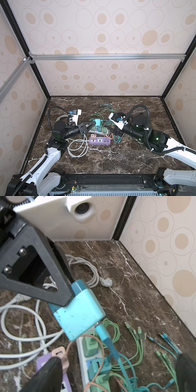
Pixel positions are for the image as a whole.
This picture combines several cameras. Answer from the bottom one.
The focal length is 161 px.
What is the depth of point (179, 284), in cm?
66.9
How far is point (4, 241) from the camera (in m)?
0.158
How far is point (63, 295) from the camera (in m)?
0.155
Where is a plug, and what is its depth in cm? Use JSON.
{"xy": [79, 313], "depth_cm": 15.7}
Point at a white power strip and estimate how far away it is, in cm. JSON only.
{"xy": [80, 354], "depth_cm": 38.8}
